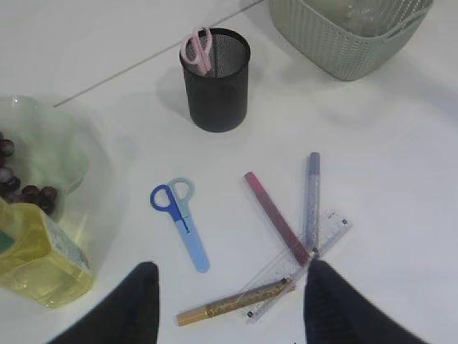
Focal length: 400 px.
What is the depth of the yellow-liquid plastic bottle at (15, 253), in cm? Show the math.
Actual size: about 6.9 cm
Endpoints: (1, 285), (37, 208)
Size in pixels = sqrt((37 - 1)^2 + (285 - 208)^2) = 85 px
Depth = focal length * actual size / size in pixels = 400 * 6.9 / 85 = 32.5 cm
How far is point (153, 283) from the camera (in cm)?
10.9
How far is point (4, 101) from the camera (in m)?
0.498
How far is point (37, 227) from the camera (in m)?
0.332
